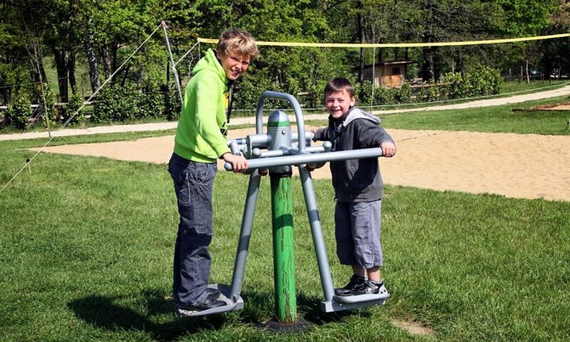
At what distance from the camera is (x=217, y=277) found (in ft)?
16.2

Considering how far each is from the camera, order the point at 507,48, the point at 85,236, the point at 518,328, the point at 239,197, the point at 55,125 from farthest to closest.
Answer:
the point at 507,48 > the point at 55,125 > the point at 239,197 > the point at 85,236 > the point at 518,328

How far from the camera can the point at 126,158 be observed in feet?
42.8

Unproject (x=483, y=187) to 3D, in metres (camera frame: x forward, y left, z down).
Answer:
(8.83, -2.58, 0.22)

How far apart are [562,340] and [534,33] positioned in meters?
43.7

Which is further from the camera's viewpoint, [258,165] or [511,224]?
[511,224]

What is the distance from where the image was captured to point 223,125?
11.9 feet

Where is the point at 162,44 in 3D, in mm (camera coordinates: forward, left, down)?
(31734, 5704, -5903)

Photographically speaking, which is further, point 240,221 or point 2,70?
point 2,70

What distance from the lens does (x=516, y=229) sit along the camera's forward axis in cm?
625

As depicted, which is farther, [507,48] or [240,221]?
[507,48]

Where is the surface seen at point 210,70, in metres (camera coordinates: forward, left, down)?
(3.46, 0.38, -0.51)

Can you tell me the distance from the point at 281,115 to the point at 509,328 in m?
1.72

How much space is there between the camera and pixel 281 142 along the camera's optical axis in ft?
11.3

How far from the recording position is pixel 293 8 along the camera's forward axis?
34438 millimetres

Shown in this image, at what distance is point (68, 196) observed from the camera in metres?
8.52

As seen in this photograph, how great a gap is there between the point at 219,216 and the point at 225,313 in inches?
129

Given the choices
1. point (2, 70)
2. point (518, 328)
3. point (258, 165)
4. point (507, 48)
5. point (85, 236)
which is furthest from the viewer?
point (507, 48)

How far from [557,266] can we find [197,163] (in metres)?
2.90

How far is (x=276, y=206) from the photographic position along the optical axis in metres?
3.50

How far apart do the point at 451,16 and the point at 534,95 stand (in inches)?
331

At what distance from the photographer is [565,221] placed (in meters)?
6.51

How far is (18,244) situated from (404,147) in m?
9.06
